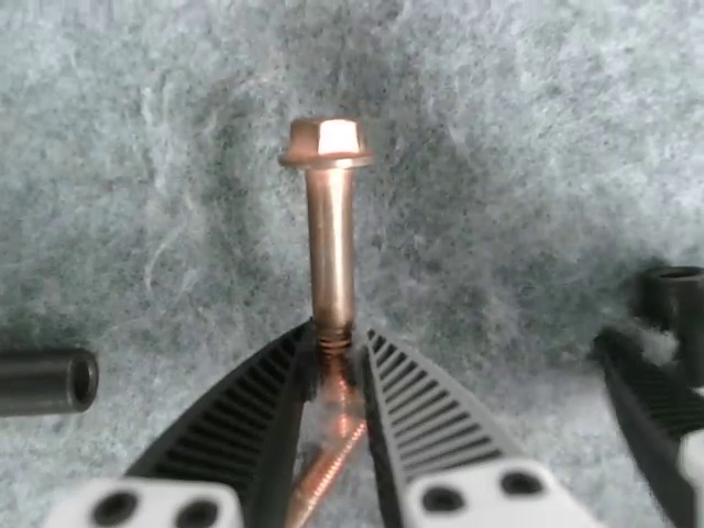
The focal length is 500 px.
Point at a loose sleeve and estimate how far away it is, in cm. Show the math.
Location: (44, 381)
Edge pixels: (47, 348), (50, 414)
Apparent span = √((50 − 47)² + (414 − 348)²) = 66 px
Physical span ≈ 1.8 cm
Distance = focal length × physical span ÷ apparent span = 500 × 1.8 ÷ 66 = 13.6 cm
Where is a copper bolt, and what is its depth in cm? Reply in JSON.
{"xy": [331, 243], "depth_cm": 10.5}
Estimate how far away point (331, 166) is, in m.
0.098
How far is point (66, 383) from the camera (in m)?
0.133
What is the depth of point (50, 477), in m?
0.149
